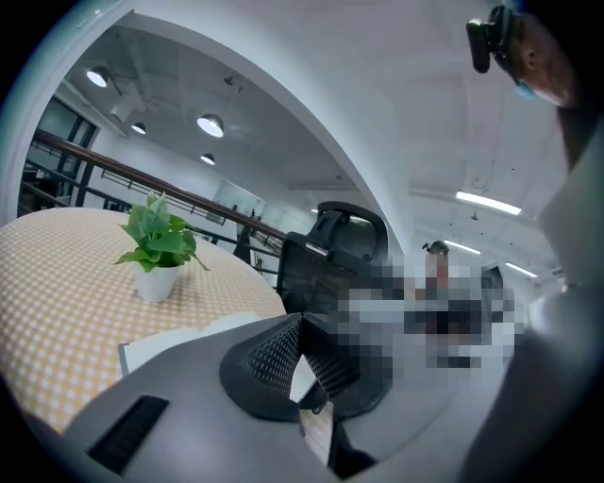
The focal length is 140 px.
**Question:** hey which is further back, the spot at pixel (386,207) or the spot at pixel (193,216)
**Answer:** the spot at pixel (193,216)

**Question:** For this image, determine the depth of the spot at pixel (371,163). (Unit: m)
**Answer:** 1.91 m

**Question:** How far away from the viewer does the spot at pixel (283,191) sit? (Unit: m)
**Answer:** 5.50 m

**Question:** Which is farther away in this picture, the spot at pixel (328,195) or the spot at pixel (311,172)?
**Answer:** the spot at pixel (328,195)

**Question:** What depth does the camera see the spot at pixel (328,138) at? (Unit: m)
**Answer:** 1.35 m

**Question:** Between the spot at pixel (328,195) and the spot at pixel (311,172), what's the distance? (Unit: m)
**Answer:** 1.28 m

